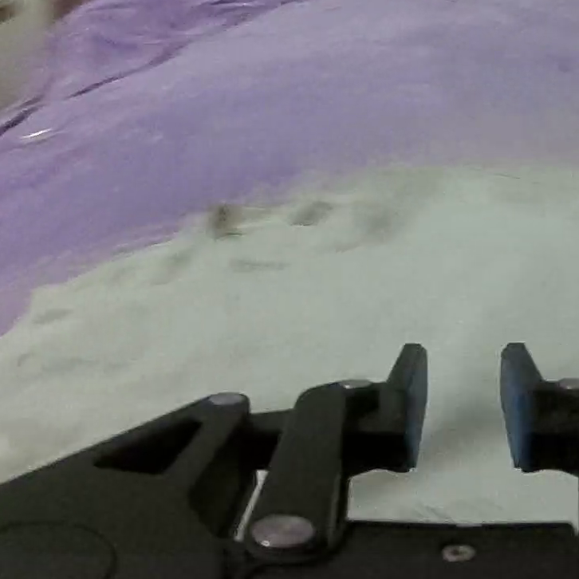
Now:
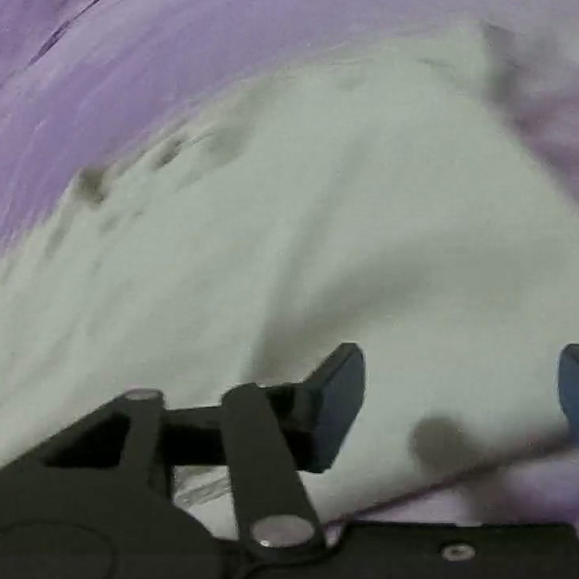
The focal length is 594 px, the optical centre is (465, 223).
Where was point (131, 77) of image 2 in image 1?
[264, 122]
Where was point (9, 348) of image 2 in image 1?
[107, 354]
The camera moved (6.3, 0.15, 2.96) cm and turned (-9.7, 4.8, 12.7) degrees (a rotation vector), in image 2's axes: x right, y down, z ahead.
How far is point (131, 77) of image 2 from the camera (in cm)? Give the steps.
In image 1: (264, 122)
Lens distortion: too large to triangulate
Depth ≈ 61.1 cm
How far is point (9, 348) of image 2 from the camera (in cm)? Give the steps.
In image 1: (107, 354)
Lens distortion: too large to triangulate
Depth ≈ 33.1 cm
